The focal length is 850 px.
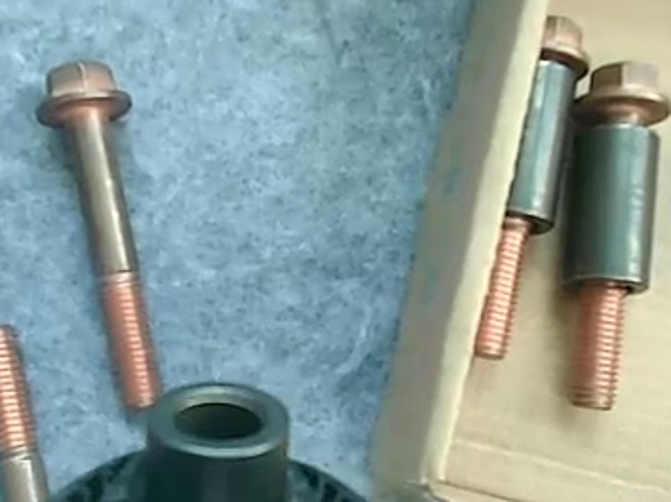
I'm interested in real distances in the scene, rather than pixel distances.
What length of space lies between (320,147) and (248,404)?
94 mm

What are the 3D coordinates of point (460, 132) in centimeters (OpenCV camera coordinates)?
(2.5, -2.4, 18.1)

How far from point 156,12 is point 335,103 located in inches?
1.85

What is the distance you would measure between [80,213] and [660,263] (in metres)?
0.133

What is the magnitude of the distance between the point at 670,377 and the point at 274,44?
4.67 inches

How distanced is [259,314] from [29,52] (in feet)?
0.264

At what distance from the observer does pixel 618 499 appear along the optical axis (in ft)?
0.633

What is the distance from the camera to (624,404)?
0.648 ft

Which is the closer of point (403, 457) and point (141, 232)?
point (403, 457)

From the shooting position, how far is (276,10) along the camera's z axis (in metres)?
0.207

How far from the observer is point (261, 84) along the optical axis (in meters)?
0.203

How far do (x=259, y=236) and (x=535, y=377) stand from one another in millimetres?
70

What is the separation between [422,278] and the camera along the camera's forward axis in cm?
17.9

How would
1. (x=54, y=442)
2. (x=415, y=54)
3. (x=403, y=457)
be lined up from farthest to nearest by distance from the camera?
(x=415, y=54)
(x=54, y=442)
(x=403, y=457)

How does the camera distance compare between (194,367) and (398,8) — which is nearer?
(194,367)

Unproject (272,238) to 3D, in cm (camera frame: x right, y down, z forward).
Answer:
(-1.4, -0.3, 19.6)

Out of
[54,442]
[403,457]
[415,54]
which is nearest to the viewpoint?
[403,457]

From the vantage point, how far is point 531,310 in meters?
0.199

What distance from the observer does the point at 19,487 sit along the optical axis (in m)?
0.169

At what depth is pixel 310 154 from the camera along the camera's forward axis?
20.1 cm

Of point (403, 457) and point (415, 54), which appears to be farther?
point (415, 54)

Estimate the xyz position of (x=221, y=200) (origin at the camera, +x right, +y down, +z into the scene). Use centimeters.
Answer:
(-2.6, -1.2, 19.6)

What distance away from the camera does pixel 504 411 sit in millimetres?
193
